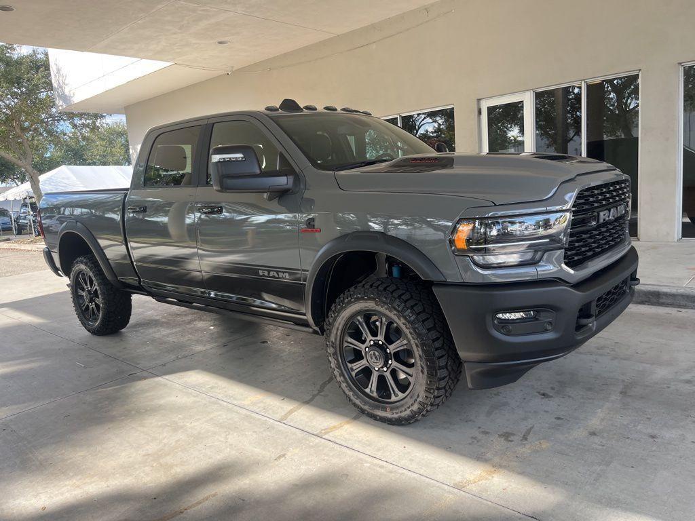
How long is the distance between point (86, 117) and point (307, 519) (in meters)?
29.5

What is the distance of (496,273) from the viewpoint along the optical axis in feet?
8.86

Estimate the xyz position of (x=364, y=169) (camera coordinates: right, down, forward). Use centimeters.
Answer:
(11, -58, 348)

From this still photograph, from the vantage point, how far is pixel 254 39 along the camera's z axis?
40.4ft

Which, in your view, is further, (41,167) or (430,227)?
(41,167)

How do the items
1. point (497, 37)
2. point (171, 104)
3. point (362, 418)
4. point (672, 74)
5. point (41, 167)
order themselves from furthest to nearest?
point (41, 167), point (171, 104), point (497, 37), point (672, 74), point (362, 418)

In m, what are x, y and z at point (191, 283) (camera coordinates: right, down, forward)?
(-1.27, 0.19, 4.47)

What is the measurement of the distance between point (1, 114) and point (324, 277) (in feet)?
80.3

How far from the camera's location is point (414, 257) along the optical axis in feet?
9.44

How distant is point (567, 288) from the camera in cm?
270

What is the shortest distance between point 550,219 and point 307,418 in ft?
6.22

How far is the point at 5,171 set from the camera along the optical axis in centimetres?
3956

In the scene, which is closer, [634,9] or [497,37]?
[634,9]

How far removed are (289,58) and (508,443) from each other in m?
12.6

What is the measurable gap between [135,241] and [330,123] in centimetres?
210

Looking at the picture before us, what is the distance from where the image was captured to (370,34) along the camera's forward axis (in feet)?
38.2

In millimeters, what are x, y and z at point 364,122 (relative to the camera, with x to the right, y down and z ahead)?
(134, -1114, 4418)

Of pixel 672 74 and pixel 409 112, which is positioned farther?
pixel 409 112

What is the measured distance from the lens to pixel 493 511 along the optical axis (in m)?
2.42

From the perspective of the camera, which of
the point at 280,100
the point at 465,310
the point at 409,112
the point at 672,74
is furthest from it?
the point at 280,100

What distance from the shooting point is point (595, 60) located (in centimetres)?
848

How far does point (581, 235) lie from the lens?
2959mm

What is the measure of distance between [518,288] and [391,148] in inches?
74.7
